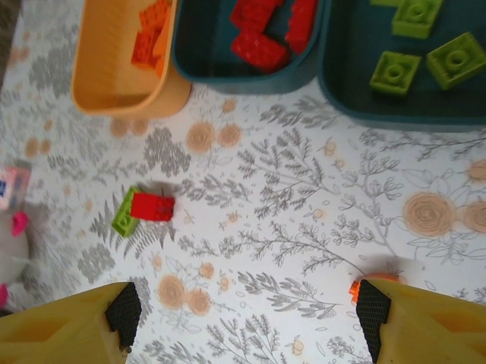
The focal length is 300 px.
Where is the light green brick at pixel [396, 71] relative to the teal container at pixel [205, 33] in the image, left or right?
right
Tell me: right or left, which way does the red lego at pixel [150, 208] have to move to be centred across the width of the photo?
right
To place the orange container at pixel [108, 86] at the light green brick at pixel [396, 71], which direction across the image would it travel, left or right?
right
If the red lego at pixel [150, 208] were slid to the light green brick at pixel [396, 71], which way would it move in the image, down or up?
up
